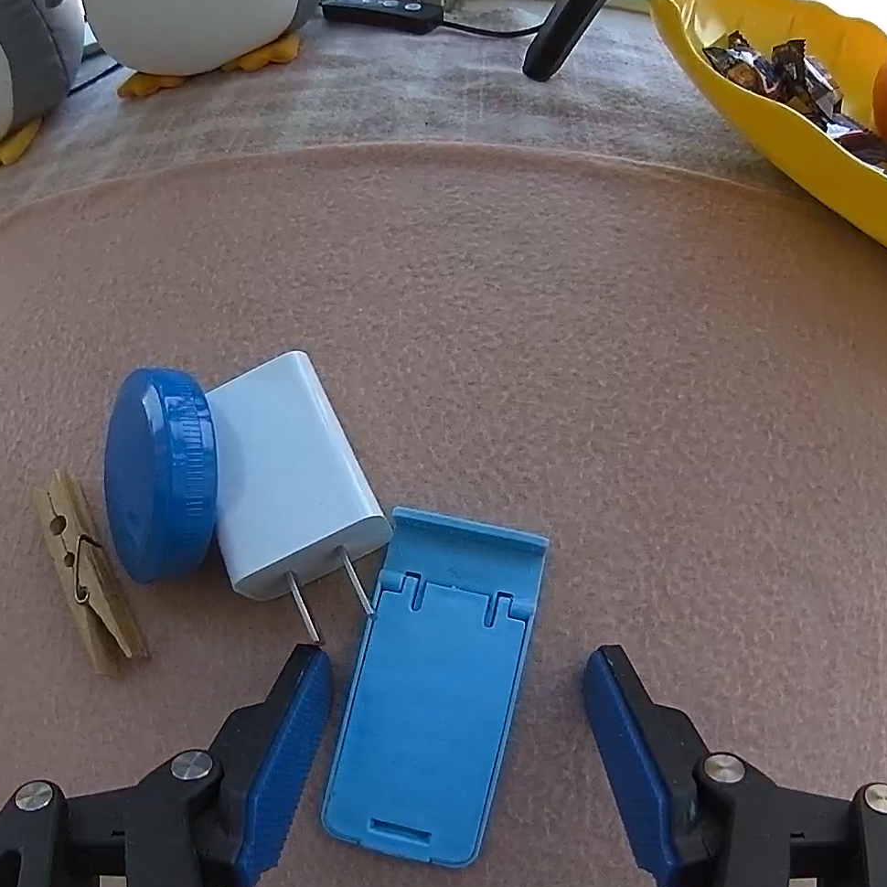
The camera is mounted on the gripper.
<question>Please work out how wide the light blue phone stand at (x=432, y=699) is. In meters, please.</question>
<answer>0.036</answer>
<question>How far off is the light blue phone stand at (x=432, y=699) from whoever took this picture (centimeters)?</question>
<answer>11.7</answer>
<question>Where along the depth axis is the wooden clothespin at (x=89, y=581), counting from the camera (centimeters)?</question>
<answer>11.8</answer>
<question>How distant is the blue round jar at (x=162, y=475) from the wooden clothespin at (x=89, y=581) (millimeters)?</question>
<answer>45</answer>
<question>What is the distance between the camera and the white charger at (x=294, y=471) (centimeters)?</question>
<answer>11.4</answer>
